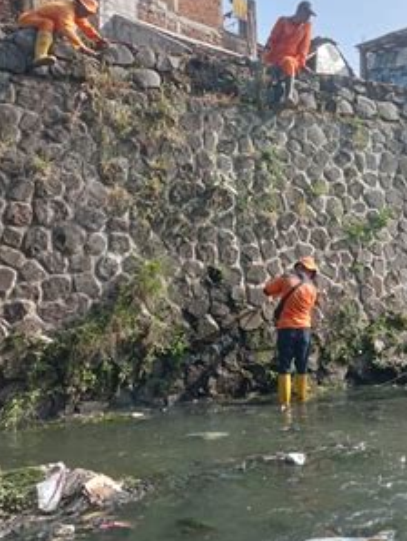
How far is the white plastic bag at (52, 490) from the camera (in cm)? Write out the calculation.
Opposite edges: (60, 461), (45, 513)
Real size ≈ 34.2 cm
Size in pixels = sqrt((60 - 45)^2 + (513 - 461)^2) = 54 px
Focal length ≈ 780 px
Distance = focal length * real size / size in pixels = 780 * 34.2 / 54 = 494.0 cm
